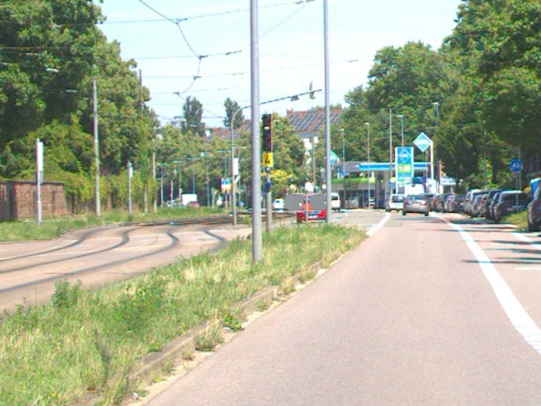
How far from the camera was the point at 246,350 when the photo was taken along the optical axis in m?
22.8

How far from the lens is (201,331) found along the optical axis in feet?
74.5

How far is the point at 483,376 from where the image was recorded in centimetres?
1977

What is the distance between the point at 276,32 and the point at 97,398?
26.7 metres

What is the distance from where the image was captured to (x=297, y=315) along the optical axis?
28.2 metres

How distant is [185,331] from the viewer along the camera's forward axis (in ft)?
72.6

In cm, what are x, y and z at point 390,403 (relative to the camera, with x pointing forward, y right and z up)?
(1717, 83, -138)

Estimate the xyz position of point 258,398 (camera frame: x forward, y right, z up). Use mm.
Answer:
(17556, -87, -1376)

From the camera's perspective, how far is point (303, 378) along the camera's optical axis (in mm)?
19211

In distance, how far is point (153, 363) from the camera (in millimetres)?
18824

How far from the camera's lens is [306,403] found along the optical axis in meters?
17.2

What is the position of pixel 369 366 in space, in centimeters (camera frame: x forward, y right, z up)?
(2064, 83, -136)

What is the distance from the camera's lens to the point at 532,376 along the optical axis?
64.7 ft
